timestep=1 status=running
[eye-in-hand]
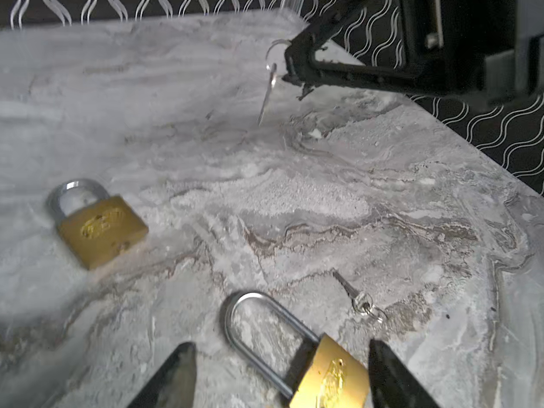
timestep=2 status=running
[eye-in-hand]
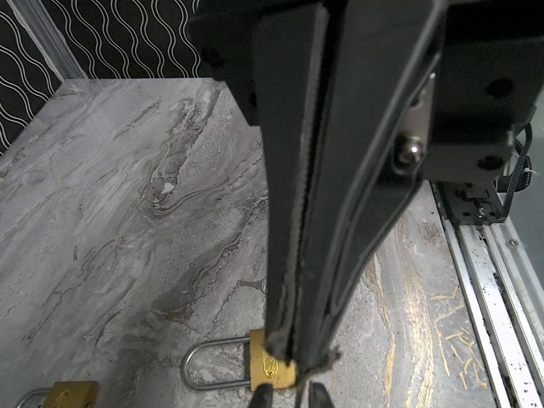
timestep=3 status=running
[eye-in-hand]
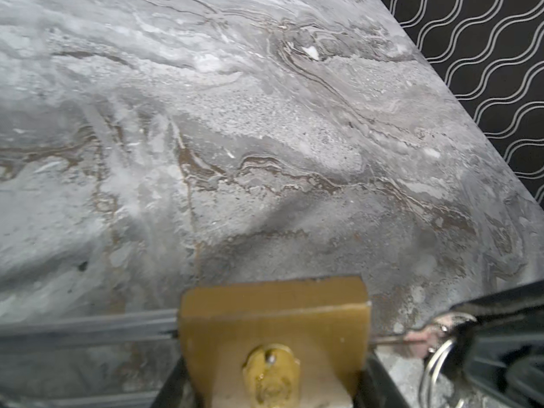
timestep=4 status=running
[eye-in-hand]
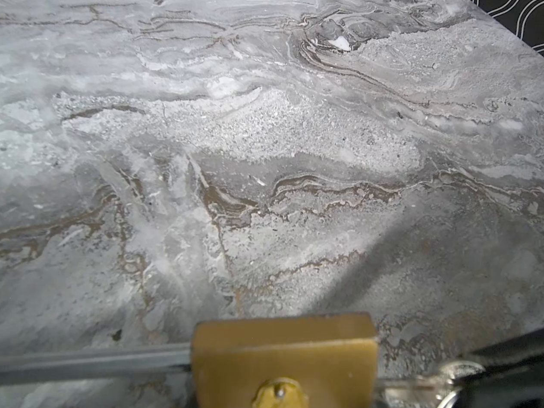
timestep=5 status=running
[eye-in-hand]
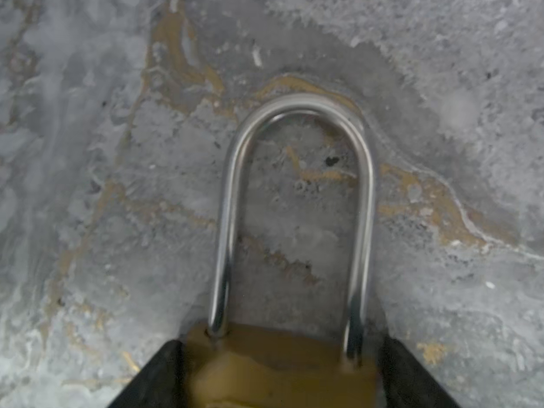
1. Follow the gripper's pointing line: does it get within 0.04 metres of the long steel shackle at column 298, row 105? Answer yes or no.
no
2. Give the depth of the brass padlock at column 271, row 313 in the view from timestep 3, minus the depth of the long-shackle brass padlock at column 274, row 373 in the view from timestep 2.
-0.218 metres
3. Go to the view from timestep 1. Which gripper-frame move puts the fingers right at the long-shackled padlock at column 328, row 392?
0.031 metres to the right, then 0.118 metres down, then 0.060 metres forward
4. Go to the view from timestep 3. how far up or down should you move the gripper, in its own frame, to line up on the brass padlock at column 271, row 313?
0.034 metres up
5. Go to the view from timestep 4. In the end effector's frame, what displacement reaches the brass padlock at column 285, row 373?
0.001 metres to the left, then 0.029 metres up, then 0.014 metres back
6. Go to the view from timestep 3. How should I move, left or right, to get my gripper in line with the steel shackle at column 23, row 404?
left
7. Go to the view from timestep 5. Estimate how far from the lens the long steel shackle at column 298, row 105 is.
0.093 metres
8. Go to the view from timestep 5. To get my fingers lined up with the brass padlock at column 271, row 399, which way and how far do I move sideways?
0.003 metres to the left
